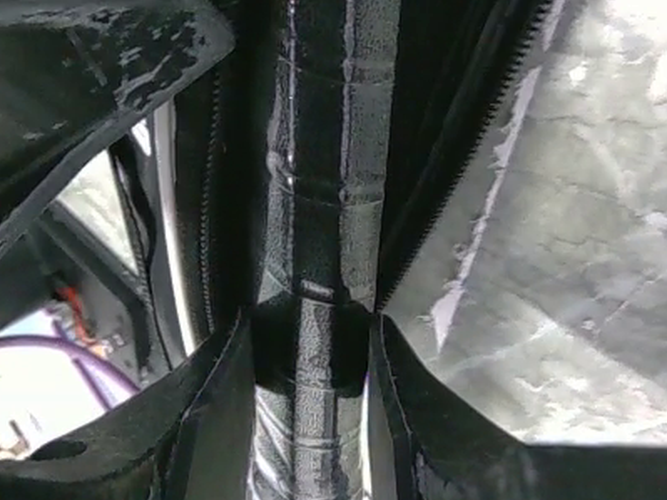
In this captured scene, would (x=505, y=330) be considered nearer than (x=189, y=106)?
No

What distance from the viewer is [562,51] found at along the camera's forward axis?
0.12 meters

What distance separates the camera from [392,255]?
162mm

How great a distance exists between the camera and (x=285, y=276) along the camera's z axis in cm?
12.9

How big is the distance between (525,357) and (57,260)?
296 mm

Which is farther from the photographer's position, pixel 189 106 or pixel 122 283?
pixel 122 283

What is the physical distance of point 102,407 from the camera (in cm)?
48.0

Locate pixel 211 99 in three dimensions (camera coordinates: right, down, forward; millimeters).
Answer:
(-20, -24, 106)

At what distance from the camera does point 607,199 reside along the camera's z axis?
0.422 feet

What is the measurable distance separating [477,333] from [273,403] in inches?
2.34

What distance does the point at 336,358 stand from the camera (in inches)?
5.37

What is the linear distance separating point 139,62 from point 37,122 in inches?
0.69

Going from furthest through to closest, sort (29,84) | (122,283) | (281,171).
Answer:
(122,283), (281,171), (29,84)

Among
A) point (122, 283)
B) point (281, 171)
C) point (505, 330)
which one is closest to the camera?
point (281, 171)

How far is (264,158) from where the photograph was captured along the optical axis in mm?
120

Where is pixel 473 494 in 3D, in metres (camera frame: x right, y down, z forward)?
(0.009, 0.015, 0.040)

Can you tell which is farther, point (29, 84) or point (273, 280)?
point (273, 280)

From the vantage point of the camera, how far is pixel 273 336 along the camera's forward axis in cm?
13.8

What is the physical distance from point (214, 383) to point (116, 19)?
53 mm

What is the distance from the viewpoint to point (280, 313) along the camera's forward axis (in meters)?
0.13

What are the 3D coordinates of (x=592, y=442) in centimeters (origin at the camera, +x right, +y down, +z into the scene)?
(6.4, 4.8, 16.2)
